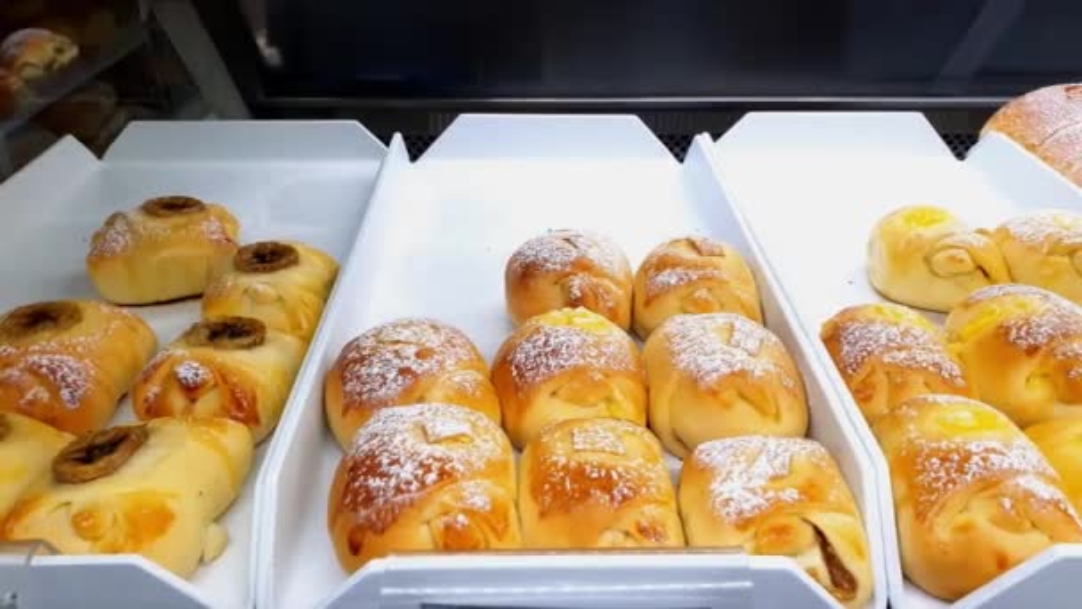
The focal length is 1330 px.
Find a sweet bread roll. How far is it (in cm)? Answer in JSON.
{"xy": [424, 487], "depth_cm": 63.3}
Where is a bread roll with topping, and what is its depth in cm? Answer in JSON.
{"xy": [968, 494], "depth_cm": 63.3}
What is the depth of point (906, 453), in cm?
66.7
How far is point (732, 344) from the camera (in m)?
0.74
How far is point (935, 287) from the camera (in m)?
0.87
